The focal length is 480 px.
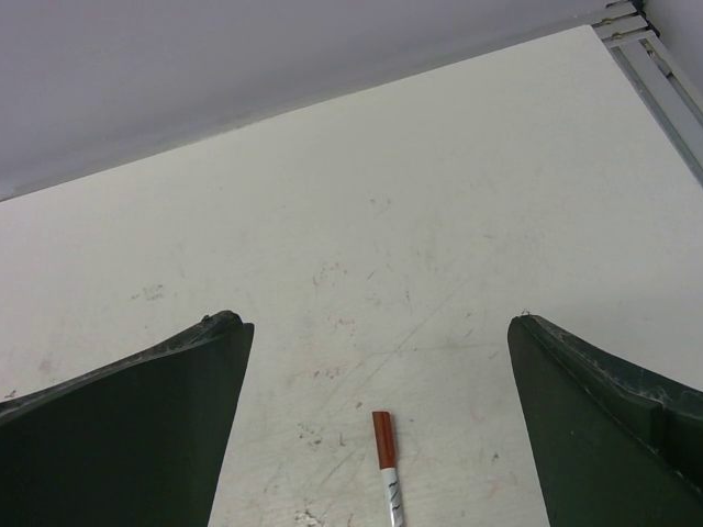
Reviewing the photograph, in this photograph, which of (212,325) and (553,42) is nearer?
(212,325)

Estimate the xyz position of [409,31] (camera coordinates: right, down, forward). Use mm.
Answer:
(69, -276, 560)

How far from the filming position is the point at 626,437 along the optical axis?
7.4 cm

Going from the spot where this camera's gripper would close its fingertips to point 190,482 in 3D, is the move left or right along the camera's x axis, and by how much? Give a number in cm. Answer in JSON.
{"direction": "left", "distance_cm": 4.4}

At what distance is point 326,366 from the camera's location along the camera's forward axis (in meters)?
0.392

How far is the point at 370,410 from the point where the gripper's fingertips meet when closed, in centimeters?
23.2

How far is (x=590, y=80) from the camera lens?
1.539ft

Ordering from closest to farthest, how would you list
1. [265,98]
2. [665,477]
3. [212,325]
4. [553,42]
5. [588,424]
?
[665,477]
[588,424]
[212,325]
[553,42]
[265,98]

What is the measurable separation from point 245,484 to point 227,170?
0.341 m

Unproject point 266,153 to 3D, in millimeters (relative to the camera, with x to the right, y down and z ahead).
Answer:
(-96, -126, 554)

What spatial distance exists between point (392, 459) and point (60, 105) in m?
0.575

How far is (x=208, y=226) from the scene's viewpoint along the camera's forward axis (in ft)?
1.701

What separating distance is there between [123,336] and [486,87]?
45.0 cm

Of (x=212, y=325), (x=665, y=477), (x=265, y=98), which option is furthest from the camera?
(x=265, y=98)

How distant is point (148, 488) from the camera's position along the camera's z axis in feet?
0.290

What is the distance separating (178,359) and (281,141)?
485 millimetres

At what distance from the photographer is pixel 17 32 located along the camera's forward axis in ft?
1.713

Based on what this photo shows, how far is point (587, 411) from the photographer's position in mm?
89

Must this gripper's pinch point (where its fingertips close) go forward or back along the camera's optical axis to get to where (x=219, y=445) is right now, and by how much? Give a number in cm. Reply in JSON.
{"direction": "back", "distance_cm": 2.4}

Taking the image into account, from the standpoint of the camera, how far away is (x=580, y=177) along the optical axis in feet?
1.352

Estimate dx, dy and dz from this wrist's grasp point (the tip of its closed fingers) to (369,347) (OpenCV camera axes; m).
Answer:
(0.007, 0.050, 0.240)

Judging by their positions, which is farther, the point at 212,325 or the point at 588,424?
the point at 212,325

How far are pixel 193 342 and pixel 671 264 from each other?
1.208 ft

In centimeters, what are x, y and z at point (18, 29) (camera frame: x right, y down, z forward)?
(-34.7, -24.5, 51.9)

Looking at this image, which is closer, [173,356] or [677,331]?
[173,356]

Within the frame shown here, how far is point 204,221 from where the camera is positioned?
524 mm

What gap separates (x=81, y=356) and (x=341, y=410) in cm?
27.3
